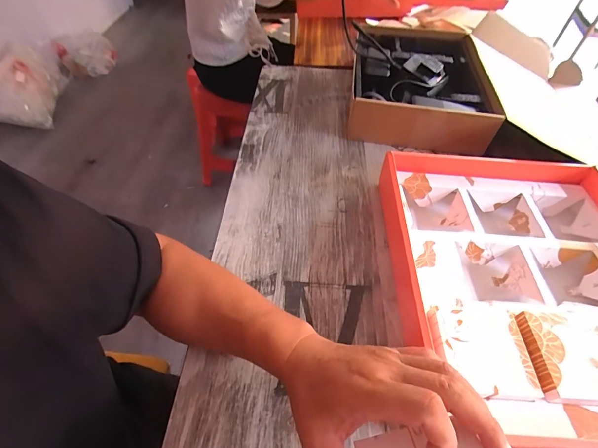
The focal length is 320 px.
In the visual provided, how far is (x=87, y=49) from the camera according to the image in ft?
6.693

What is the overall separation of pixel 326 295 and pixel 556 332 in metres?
0.247

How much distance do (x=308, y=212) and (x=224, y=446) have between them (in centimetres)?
31.3

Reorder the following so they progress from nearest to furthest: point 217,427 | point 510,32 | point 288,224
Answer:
point 217,427 < point 288,224 < point 510,32

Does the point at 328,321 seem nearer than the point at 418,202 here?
Yes

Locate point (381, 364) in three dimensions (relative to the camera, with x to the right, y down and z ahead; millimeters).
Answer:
(63, 107, 244)

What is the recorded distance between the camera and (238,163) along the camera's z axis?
0.568m

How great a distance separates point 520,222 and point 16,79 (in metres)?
2.216

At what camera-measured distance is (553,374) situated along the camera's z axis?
12.29 inches

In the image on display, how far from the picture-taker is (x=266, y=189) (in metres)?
0.532

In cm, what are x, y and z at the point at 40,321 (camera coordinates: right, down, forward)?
(-17.9, 6.8, 22.4)

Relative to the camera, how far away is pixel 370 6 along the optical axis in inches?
42.78

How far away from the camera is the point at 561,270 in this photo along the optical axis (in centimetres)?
44.2

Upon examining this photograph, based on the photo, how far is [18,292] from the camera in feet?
0.698

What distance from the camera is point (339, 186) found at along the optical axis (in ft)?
1.773

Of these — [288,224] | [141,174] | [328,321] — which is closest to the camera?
[328,321]

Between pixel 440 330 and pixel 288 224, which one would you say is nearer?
pixel 440 330

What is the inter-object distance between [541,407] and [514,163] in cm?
35.3

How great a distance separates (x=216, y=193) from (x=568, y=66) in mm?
1333

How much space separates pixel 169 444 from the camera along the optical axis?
0.311 meters

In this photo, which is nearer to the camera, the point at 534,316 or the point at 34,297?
the point at 34,297

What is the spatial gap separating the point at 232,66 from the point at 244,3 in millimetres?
232

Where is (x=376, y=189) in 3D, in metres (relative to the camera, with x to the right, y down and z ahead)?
(0.132, -0.058, 0.547)
